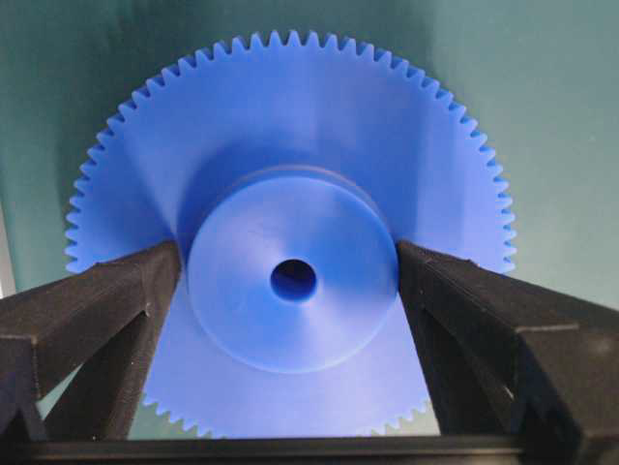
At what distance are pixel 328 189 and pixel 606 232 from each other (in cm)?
9.4

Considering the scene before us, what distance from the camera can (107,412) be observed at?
128mm

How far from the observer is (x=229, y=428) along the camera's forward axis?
7.23 inches

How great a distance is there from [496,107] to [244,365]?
0.103 metres

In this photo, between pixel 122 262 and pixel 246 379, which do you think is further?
pixel 246 379

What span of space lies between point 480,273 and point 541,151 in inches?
2.58

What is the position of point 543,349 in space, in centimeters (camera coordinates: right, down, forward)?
(3.7, 1.9, 9.4)

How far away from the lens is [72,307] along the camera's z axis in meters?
0.110

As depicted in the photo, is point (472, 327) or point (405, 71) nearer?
point (472, 327)

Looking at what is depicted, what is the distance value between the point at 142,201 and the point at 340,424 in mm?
88

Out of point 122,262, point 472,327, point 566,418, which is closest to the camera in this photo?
point 566,418

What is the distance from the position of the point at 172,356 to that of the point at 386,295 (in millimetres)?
63

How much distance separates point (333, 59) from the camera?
156 millimetres

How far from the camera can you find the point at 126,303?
0.454 feet

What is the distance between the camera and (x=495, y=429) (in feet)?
0.406

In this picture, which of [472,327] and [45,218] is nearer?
[472,327]

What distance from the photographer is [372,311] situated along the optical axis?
165 millimetres

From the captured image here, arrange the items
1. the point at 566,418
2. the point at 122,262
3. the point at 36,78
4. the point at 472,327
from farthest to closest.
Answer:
the point at 36,78 → the point at 122,262 → the point at 472,327 → the point at 566,418

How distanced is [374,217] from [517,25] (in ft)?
0.218

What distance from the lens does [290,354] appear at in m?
0.169

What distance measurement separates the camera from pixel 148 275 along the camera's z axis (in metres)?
0.147

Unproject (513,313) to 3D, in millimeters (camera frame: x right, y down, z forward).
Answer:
(37, 15, 107)

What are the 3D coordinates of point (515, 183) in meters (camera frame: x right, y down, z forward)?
(0.064, -0.013, 0.182)
